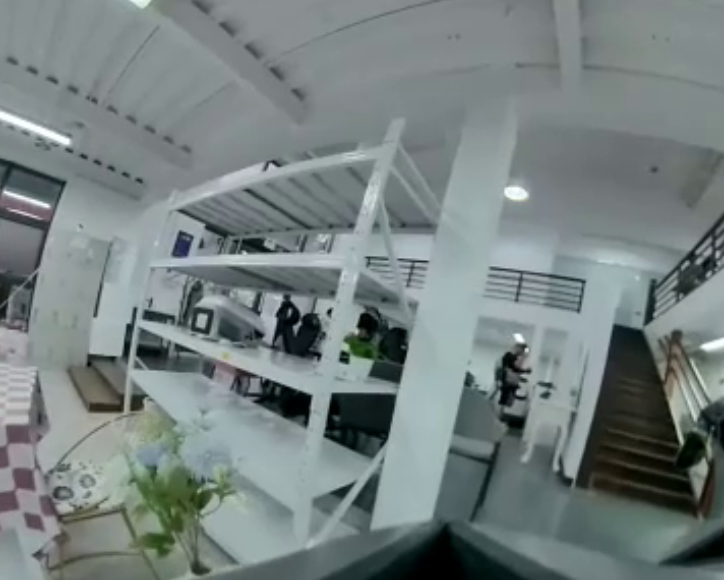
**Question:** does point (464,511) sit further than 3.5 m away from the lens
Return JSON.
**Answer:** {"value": false}

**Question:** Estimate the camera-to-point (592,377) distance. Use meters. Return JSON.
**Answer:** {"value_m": 2.38}

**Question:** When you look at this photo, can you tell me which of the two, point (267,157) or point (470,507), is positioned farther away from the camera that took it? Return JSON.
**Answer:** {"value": "point (267,157)"}

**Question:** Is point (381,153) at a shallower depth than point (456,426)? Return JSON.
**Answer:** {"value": true}

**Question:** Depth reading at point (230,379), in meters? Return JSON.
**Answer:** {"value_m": 4.26}

